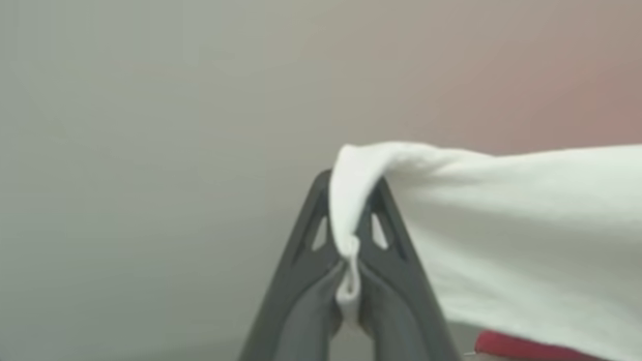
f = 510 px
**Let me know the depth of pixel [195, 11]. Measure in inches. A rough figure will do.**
12 in

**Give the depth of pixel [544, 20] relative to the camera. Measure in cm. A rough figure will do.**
34 cm

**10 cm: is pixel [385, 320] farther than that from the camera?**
no

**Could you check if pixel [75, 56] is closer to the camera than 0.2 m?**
no

